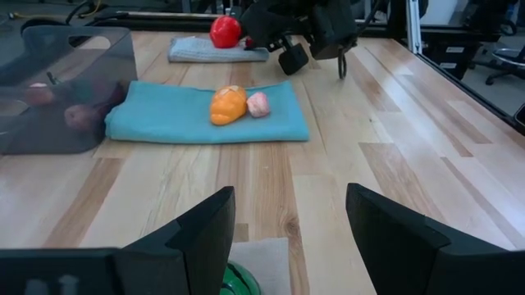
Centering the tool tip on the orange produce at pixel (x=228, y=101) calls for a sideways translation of 2.2 inches to the left.
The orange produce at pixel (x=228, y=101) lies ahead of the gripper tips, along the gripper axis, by 8.9 inches.
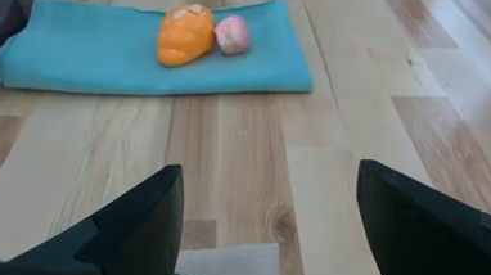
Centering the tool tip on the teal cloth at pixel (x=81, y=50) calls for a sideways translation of 5.1 inches to the left.
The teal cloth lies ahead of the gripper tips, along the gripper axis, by 9.0 inches.
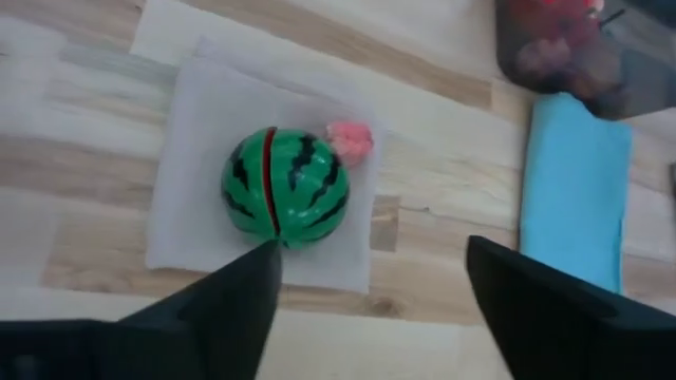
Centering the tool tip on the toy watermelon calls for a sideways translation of 1.3 inches to the left.
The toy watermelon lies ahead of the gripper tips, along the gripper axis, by 1.7 inches.
